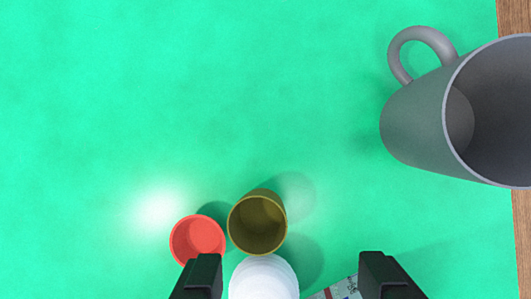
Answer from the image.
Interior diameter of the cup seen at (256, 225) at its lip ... 0.051 m
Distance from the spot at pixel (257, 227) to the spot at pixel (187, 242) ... 0.078 m
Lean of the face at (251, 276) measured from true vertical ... 39 deg
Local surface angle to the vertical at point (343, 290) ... 0 deg
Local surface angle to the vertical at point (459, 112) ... 90 deg
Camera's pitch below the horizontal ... 86 deg
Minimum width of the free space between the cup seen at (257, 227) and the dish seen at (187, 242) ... 0.013 m
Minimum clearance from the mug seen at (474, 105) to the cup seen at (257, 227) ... 0.117 m
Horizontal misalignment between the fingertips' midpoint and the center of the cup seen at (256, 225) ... 0.031 m
